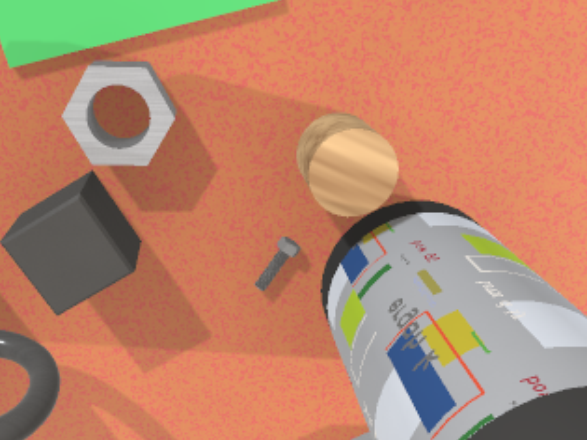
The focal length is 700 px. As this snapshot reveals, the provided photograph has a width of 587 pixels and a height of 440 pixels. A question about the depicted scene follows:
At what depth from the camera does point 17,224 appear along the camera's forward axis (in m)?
0.23

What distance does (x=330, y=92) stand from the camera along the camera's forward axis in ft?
0.82

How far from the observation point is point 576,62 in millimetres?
259

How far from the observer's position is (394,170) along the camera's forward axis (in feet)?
0.76

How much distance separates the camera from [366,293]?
224 mm

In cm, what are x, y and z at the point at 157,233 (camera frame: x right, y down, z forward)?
(-5.1, 0.5, 25.8)

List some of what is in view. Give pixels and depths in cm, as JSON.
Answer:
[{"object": "nut", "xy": [97, 135], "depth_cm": 23.2}, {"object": "cube", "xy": [73, 243], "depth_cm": 22.2}, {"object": "bottle", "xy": [515, 426], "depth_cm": 14.2}, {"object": "cylinder", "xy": [347, 165], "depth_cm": 22.9}, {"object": "bolt", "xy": [278, 261], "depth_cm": 26.2}]

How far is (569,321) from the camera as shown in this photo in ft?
0.58

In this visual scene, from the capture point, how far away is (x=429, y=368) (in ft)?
0.57

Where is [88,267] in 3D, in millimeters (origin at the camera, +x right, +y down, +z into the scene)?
(-68, 16, 226)

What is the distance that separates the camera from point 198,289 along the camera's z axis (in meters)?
0.27
